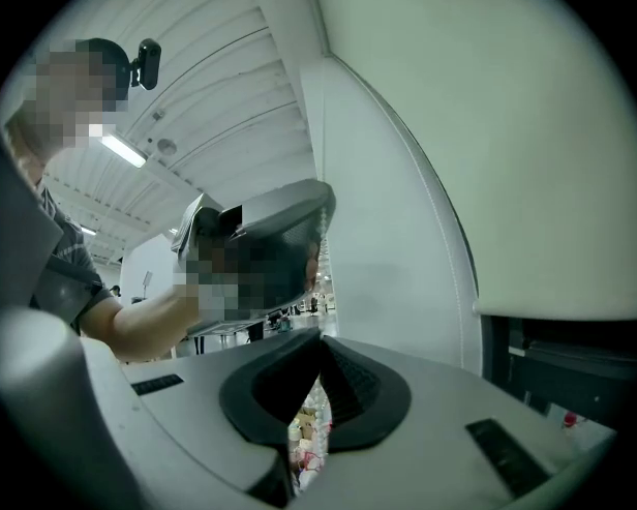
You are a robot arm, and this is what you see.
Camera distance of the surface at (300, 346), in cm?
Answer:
Approximately 8.1 centimeters.
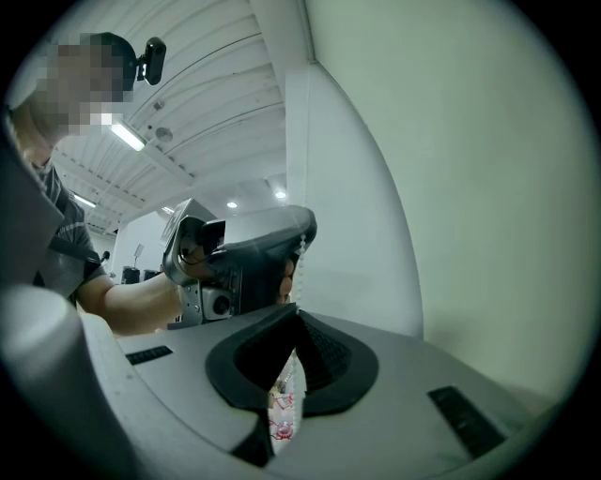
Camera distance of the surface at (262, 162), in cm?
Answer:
Approximately 170.8 centimeters.
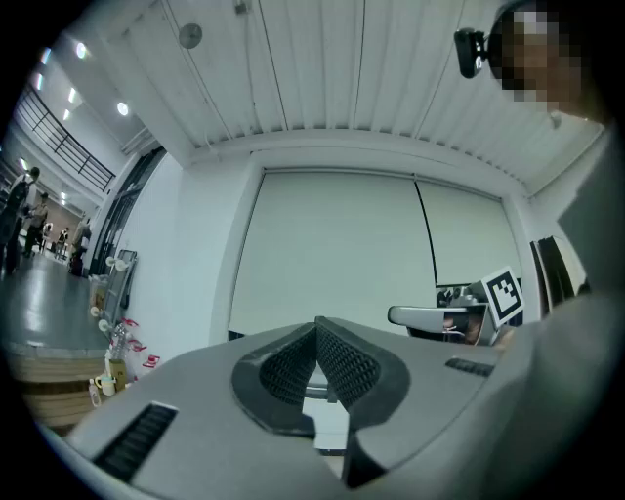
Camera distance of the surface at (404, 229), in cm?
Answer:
Approximately 110.0 centimeters.
